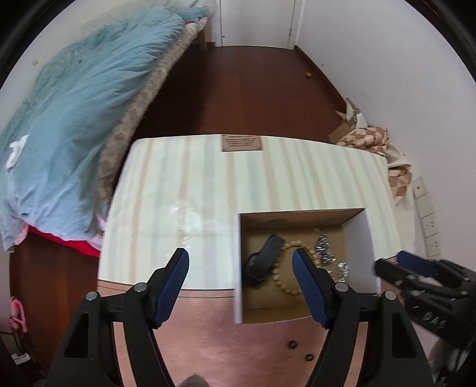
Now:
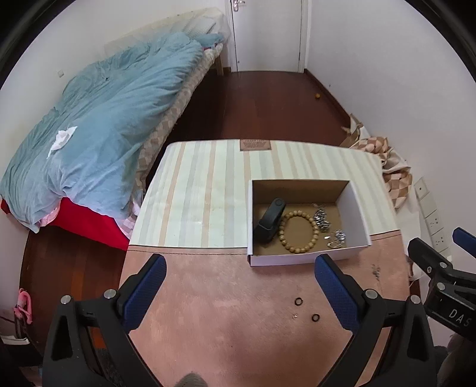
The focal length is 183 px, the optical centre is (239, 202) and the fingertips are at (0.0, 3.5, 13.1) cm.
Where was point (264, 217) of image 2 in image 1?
[256, 262]
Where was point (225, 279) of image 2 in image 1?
[209, 326]
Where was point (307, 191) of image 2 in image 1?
[309, 219]
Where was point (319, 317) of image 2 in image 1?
[313, 356]
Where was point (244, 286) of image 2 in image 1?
[232, 332]
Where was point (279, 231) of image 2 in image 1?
[273, 270]
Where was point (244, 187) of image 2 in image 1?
[228, 206]
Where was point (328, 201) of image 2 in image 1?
[333, 224]
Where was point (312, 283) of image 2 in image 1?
[307, 325]
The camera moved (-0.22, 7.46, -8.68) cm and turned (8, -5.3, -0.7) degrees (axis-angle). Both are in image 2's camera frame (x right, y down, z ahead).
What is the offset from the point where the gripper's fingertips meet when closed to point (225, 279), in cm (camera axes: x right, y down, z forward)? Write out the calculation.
Same point in image 1: (209, 326)
Lens distortion: too large to triangulate
Estimated depth ~ 27.2 cm
Right of the camera ~ -2.2 cm
Down from the camera ~ 12.4 cm
From the fingertips = (right, down, depth) - fingertips = (-2.2, 12.4, 27.2) - (0.0, 3.5, 13.1) = (-2.2, 8.9, 14.1) cm
Is that point where the fingertips would close? no
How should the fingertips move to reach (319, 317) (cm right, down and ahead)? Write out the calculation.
Same point in image 1: (313, 356)
Lens distortion: too large to triangulate
Estimated depth ~ 22.4 cm
Right of the camera ~ 12.5 cm
Down from the camera ~ 18.0 cm
From the fingertips = (right, down, depth) - fingertips = (12.5, 18.0, 22.4) - (0.0, 3.5, 13.1) = (12.5, 14.5, 9.3) cm
Is that point where the fingertips would close? no
